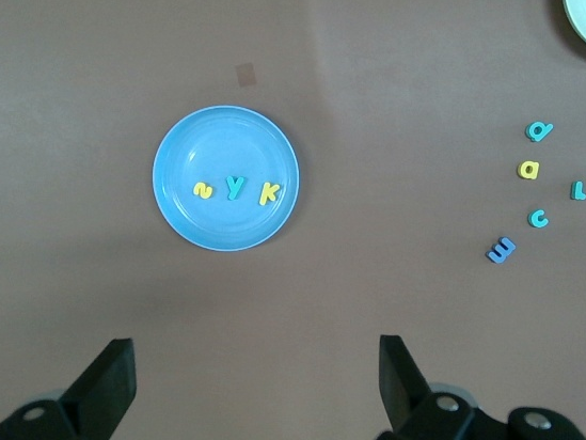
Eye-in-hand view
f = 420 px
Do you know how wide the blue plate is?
~19.9 centimetres
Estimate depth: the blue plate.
~58.6 centimetres
